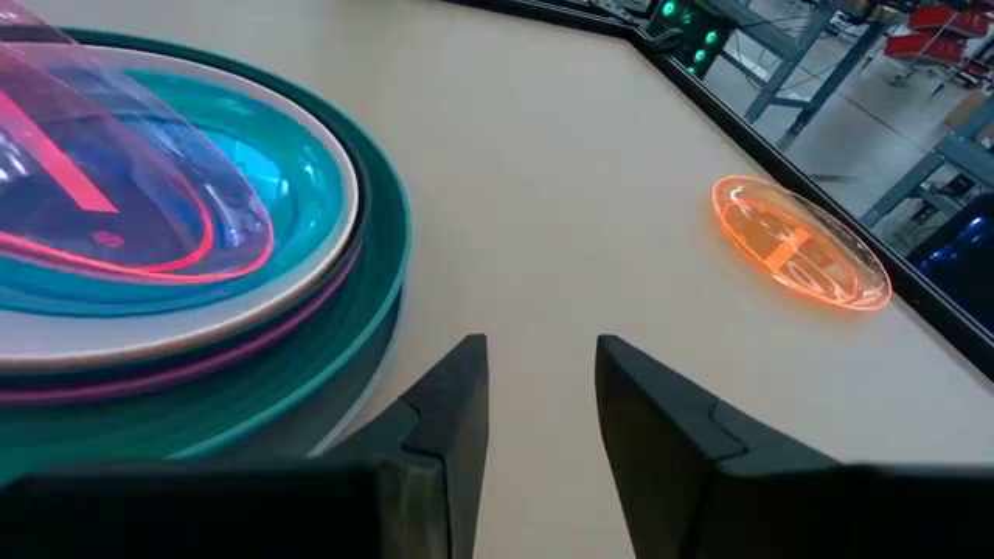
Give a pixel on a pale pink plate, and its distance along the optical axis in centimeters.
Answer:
(x=350, y=191), 23.1 cm
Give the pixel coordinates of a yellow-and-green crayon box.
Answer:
I don't see a yellow-and-green crayon box.
